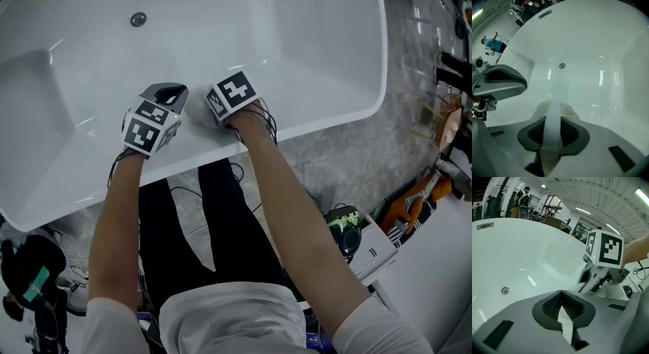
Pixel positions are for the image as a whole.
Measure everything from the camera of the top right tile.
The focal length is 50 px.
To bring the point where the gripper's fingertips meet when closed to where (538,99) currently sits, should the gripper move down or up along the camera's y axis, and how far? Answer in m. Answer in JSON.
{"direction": "down", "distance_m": 0.055}

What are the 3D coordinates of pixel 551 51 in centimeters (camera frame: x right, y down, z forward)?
(-8.4, -37.9, 47.3)

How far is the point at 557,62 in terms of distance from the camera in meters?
0.52

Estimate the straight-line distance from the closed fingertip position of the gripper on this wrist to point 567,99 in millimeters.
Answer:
312

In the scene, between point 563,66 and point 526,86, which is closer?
point 526,86

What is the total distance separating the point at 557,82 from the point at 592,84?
0.963 ft

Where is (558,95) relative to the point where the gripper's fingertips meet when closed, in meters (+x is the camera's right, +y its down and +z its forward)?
(0.003, 0.004, 0.335)

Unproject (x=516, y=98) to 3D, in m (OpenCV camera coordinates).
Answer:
(-0.559, 0.120, 0.526)

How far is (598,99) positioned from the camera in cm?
32.2

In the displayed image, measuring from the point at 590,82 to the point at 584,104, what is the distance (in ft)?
0.56

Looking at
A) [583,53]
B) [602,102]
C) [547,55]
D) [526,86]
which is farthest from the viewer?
[547,55]

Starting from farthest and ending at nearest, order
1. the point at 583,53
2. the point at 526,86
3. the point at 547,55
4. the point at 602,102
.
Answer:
the point at 547,55, the point at 583,53, the point at 602,102, the point at 526,86

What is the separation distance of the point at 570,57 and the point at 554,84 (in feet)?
1.00

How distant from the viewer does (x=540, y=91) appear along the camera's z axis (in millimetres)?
524

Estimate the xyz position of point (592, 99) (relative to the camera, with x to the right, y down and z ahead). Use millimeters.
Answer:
(228, 77, 338)

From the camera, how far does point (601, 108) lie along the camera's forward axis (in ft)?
0.98

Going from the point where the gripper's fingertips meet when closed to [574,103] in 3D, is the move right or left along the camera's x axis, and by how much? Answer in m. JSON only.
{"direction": "right", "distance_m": 0.124}

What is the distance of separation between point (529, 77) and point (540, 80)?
226 millimetres

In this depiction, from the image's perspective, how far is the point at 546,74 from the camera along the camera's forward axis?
544 millimetres

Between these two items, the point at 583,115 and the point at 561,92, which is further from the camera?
the point at 561,92

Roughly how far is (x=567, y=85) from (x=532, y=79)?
47.3 centimetres

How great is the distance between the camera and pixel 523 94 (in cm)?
58.4

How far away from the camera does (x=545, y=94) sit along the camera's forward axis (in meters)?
0.49

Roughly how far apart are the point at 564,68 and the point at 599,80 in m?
0.31

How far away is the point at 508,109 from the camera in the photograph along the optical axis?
43.0 cm

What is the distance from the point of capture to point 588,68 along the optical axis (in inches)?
15.50

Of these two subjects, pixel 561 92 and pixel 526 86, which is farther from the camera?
pixel 561 92
